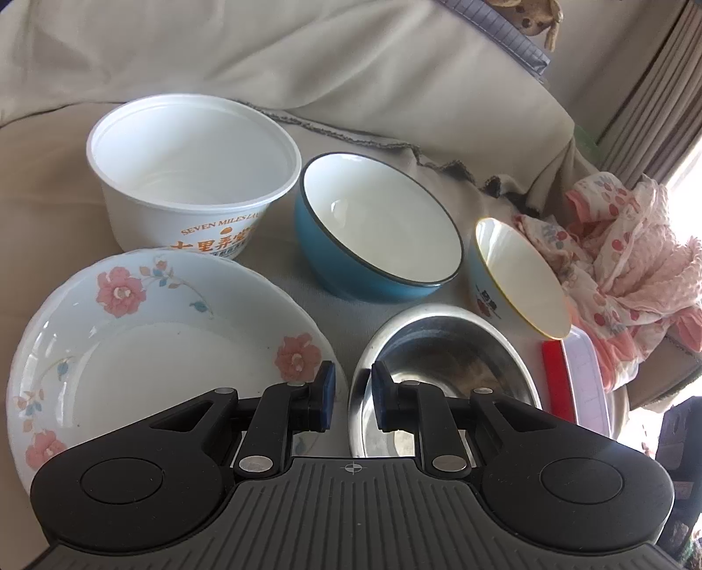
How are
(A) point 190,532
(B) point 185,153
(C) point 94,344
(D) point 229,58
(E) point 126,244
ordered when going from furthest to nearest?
(D) point 229,58, (B) point 185,153, (E) point 126,244, (C) point 94,344, (A) point 190,532

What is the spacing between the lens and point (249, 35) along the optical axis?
0.319 metres

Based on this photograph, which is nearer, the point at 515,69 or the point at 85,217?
the point at 85,217

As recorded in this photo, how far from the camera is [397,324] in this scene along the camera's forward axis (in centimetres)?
17.3

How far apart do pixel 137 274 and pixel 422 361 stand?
17.9cm

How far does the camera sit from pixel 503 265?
0.343 m

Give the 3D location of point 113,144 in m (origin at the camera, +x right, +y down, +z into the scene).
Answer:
(-0.156, -0.094, 0.157)

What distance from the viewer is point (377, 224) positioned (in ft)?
0.923

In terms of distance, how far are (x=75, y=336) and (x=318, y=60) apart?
0.436 metres

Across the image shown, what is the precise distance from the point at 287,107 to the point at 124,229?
346 mm

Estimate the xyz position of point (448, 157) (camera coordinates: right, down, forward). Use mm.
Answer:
(180, -247, 566)

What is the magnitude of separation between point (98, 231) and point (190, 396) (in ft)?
0.482

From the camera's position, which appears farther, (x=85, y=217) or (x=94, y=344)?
(x=85, y=217)

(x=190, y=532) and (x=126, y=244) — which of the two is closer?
(x=190, y=532)

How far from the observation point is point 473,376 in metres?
0.198

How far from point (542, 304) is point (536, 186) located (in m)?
0.455

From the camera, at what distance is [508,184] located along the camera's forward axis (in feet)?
2.001

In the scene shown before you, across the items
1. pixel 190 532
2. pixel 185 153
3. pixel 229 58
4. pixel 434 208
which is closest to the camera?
pixel 190 532

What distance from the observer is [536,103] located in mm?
533

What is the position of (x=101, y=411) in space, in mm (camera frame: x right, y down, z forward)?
(-134, 66, 128)

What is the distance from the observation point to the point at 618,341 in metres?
0.401

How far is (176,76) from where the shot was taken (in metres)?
0.321

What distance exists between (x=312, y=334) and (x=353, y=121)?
403mm
